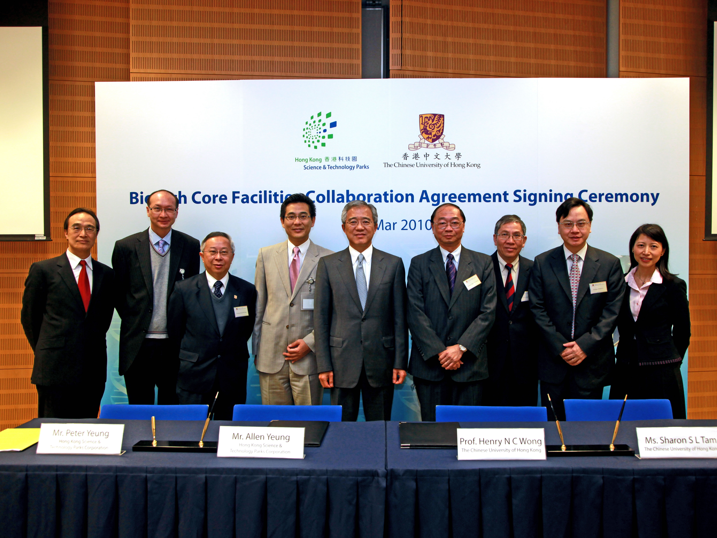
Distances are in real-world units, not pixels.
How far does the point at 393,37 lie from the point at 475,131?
1104 millimetres

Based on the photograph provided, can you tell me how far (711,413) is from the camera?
4.01 meters

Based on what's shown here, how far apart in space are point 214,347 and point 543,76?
3498mm

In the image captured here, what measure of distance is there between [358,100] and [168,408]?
2.66 m

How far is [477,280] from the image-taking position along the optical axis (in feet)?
9.54

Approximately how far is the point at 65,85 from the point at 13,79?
38 cm

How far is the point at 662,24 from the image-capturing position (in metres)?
3.97

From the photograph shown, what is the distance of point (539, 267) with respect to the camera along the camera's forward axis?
10.0 feet

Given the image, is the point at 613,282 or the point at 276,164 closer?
the point at 613,282

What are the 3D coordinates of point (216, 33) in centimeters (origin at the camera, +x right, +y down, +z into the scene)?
(-120, -199, 398)

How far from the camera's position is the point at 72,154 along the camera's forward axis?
4.04 meters

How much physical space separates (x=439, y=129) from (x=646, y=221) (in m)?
1.84

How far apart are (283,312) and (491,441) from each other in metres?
1.88

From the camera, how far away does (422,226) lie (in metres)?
3.73

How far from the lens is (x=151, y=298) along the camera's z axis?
10.6 feet

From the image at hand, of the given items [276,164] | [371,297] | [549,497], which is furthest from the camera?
[276,164]

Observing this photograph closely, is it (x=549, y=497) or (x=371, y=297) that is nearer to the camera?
(x=549, y=497)

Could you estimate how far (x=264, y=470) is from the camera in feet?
5.02

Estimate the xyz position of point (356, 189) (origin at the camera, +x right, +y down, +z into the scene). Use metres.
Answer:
(-0.01, -0.64, 3.75)

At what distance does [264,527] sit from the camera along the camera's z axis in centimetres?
154

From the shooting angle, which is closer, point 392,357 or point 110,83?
point 392,357

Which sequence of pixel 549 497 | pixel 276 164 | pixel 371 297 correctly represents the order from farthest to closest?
pixel 276 164
pixel 371 297
pixel 549 497

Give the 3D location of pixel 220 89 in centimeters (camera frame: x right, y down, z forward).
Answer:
(-110, -144, 377)
